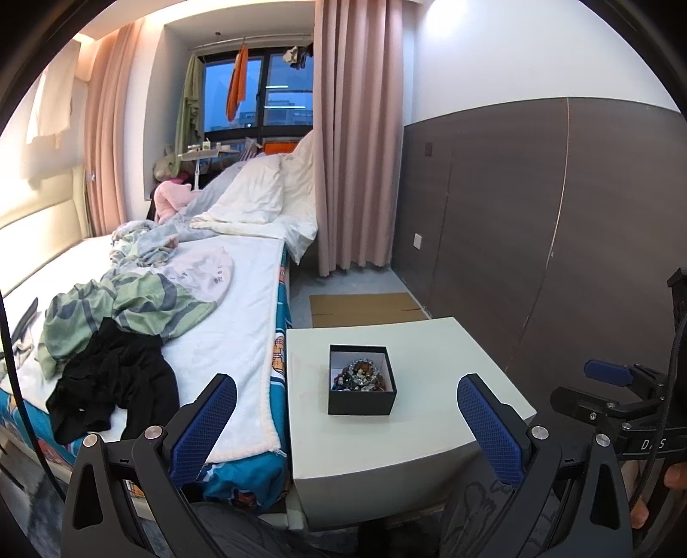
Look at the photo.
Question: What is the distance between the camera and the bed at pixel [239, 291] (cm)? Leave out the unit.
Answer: 75.6

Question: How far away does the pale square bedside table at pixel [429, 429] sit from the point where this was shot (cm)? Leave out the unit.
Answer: 37.5

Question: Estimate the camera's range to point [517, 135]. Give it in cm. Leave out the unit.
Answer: 70.3

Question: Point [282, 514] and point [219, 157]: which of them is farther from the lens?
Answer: point [219, 157]

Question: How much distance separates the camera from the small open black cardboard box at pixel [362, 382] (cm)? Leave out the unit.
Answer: 43.3

